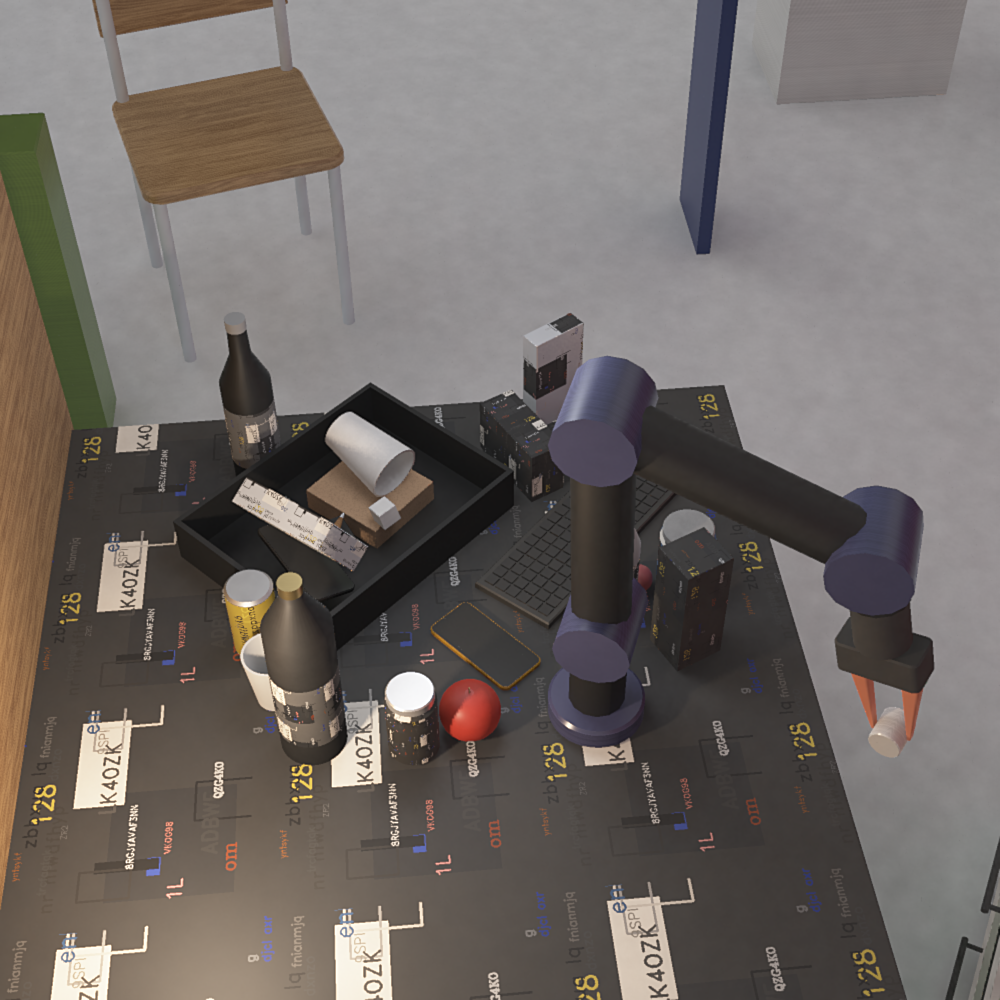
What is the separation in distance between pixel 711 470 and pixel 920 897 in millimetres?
1225

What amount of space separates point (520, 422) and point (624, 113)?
7.142ft

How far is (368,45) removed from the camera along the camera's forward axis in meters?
4.50

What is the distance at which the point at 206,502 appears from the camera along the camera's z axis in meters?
2.21

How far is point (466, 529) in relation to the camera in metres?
2.23

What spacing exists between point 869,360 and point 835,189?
2.238 feet

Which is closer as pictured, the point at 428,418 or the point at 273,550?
the point at 273,550

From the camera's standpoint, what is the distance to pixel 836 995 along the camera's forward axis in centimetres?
175.4

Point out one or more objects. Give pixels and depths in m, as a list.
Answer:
- cylinder (889, 733): 1.870 m
- phone (485, 646): 2.105 m

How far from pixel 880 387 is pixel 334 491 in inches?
63.38

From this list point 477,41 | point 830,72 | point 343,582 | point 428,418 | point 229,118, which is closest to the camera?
point 343,582

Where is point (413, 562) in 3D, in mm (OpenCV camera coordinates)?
(-122, 88, 2156)

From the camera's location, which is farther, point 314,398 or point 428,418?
point 314,398

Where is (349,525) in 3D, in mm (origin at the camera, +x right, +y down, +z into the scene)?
(-222, 38, 2253)

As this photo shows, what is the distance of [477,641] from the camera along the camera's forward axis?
2.11m

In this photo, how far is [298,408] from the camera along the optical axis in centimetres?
338.8

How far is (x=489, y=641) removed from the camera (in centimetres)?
211.2

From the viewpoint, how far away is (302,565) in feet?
6.99
